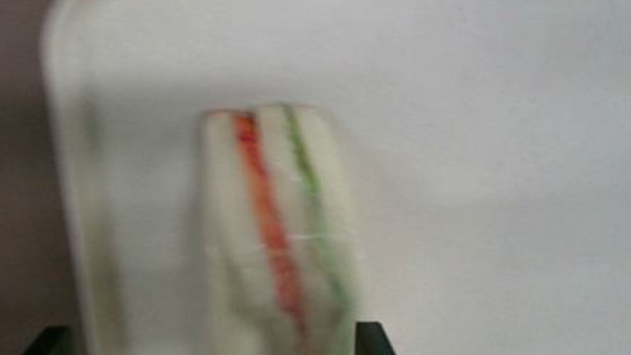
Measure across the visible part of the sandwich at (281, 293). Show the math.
Real size ≈ 5.5 cm
Opposite edges: (206, 299), (356, 289)
Size in the image = √((356 - 206)² + (299 - 289)²) = 150 px
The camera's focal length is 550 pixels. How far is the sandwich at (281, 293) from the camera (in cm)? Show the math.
Depth = focal length × real size / size in the image = 550 × 5.5 / 150 = 20.2 cm
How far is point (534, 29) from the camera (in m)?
0.23
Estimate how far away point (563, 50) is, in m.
0.24
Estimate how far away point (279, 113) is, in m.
0.23
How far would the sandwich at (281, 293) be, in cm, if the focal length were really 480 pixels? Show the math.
Depth = focal length × real size / size in the image = 480 × 5.5 / 150 = 17.6 cm
